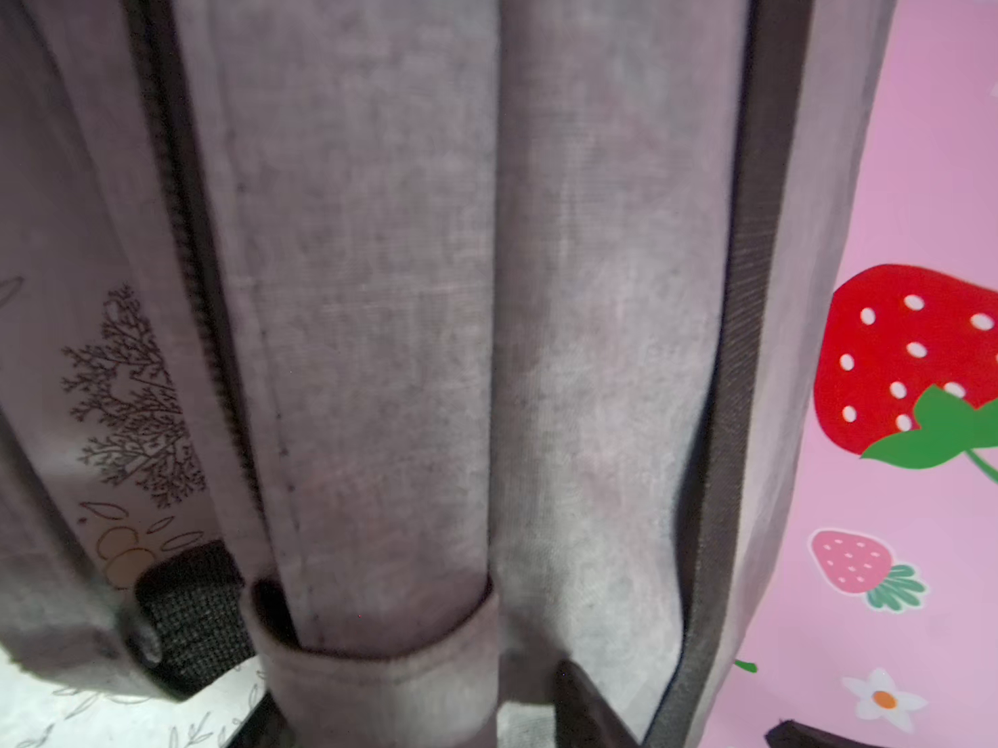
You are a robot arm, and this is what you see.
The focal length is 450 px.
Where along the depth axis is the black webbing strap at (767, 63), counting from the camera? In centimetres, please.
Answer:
~7.0 centimetres
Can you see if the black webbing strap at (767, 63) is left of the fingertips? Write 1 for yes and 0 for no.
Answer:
0
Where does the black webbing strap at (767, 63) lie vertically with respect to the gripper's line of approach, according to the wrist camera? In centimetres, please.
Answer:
10.2 centimetres up
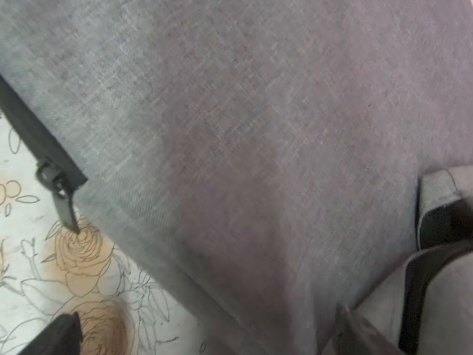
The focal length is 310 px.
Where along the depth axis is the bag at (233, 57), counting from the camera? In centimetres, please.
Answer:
~13.0 centimetres
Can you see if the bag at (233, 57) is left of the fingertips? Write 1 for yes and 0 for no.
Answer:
0
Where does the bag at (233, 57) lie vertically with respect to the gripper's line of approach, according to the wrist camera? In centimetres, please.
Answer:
6.6 centimetres up
